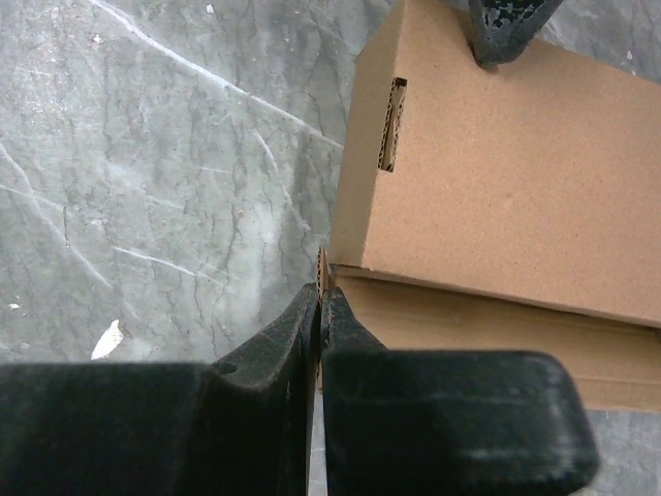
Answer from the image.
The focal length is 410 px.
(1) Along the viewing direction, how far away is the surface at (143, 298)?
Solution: Approximately 6.2 in
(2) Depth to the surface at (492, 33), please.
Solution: Approximately 4.8 in
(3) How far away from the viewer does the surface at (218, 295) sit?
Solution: Approximately 6.5 in
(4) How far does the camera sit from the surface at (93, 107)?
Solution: Approximately 5.9 in
